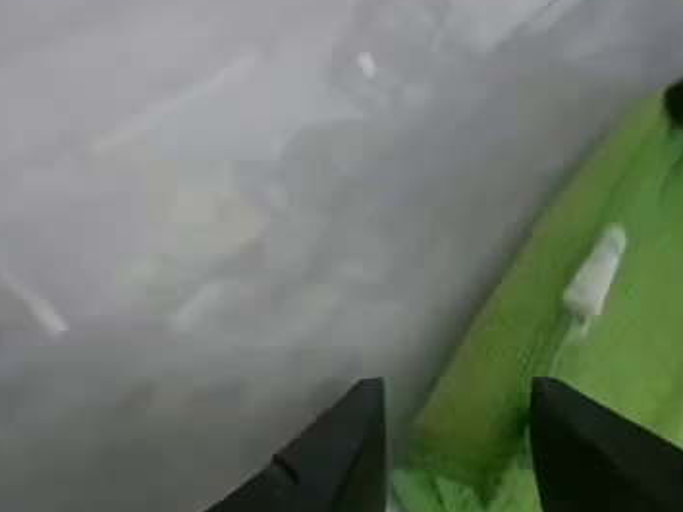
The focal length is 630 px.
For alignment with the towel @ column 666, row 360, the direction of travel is right.
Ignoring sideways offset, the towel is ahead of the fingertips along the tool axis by 52 millimetres.
